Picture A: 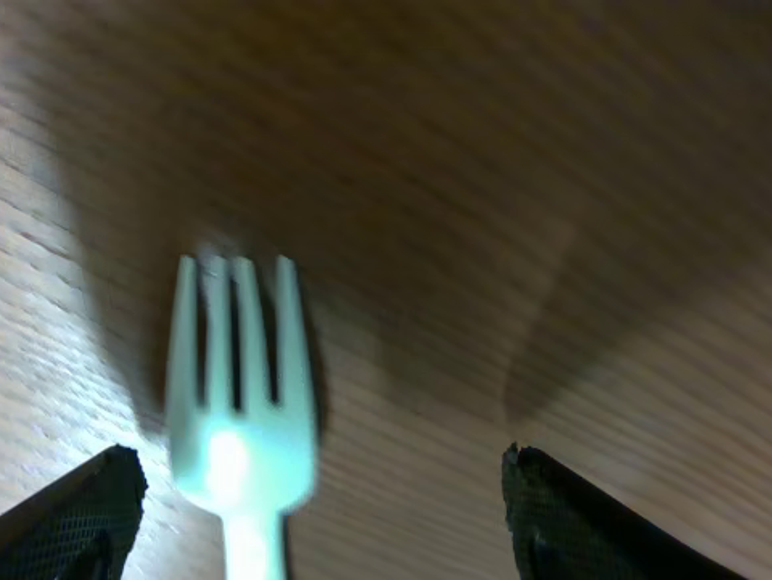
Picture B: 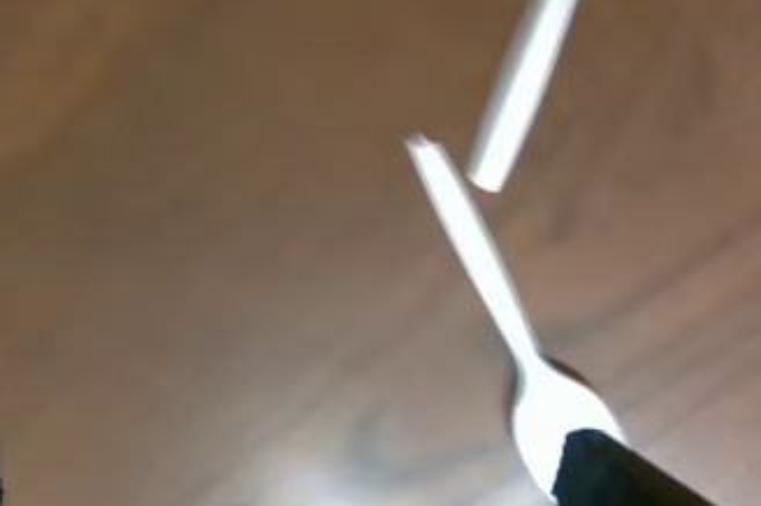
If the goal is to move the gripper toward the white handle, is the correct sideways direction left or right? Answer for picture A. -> Left
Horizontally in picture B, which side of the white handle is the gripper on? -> Left
